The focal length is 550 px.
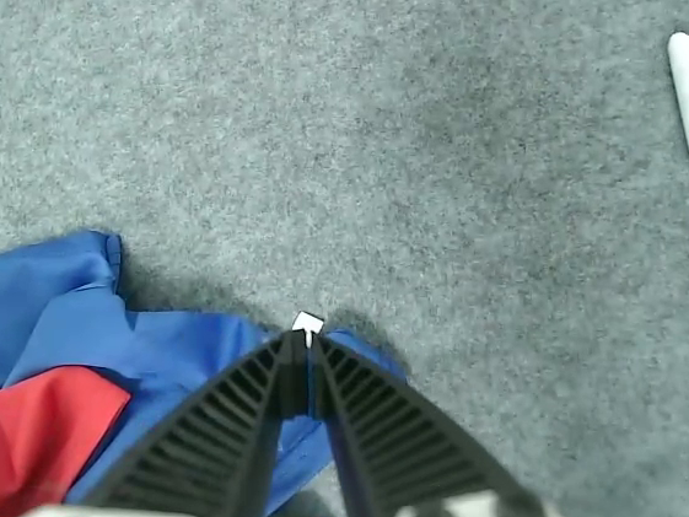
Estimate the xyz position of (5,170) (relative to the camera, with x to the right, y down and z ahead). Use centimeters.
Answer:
(-19.9, -5.2, 32.4)

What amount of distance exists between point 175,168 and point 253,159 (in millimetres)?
46

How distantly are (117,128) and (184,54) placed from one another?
57 mm

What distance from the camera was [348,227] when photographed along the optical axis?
0.294 meters

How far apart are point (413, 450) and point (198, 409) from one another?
0.040m

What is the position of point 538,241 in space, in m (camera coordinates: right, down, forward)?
(0.098, -0.009, 0.281)

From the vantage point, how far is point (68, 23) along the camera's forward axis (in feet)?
1.063

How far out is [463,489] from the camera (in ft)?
0.274

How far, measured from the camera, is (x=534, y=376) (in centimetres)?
27.7

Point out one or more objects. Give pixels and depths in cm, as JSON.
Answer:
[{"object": "blue shirt", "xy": [156, 348], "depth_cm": 26.9}]

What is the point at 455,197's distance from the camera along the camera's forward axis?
0.288m

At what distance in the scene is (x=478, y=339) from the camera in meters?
0.282

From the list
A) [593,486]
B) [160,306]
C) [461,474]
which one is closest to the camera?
[461,474]

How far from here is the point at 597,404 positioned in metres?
0.273

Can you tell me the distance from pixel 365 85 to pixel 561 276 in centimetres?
14.3

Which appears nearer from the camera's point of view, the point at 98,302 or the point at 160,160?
the point at 98,302

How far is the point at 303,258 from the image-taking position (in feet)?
0.972

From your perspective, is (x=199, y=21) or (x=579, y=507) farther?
(x=199, y=21)
